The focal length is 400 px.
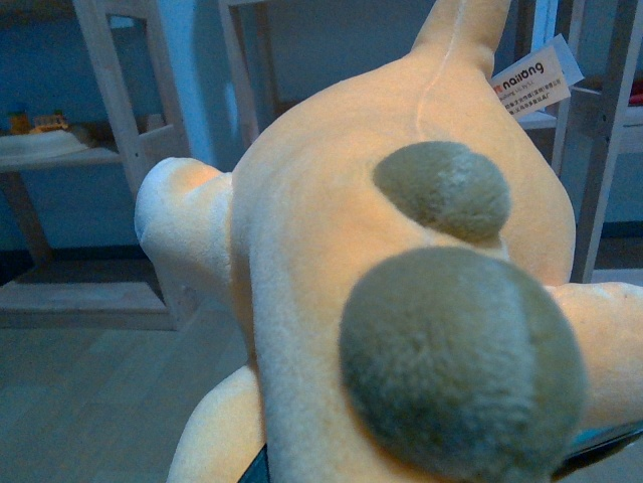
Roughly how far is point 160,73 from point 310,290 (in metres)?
1.134

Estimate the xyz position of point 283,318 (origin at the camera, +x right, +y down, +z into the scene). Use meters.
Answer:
(-0.007, 0.013, 0.070)

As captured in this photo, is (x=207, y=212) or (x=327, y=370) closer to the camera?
(x=327, y=370)

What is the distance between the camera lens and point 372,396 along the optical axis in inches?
2.29

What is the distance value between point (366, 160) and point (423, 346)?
38mm

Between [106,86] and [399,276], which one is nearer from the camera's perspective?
[399,276]

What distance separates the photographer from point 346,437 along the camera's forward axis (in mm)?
61

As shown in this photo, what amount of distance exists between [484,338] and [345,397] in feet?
0.076

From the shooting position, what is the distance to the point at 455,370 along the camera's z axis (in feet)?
0.171

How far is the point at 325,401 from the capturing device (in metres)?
0.063

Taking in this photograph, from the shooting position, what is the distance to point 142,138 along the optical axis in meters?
0.945

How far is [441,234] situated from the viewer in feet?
0.221

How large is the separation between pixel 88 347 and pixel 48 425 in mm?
225

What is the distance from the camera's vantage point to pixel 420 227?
6.9cm

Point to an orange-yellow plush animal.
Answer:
[332, 253]

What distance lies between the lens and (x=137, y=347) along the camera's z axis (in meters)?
0.990

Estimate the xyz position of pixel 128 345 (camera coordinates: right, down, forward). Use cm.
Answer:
(-48.8, 25.1, 100.2)
